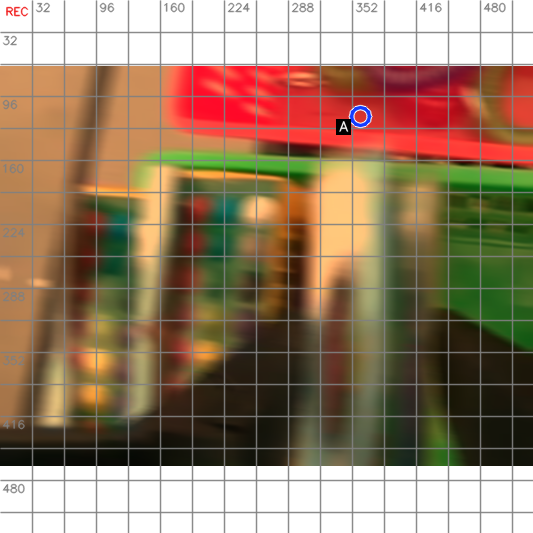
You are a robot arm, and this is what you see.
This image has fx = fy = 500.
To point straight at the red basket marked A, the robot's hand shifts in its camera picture up.
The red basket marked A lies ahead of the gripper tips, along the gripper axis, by 11 cm.
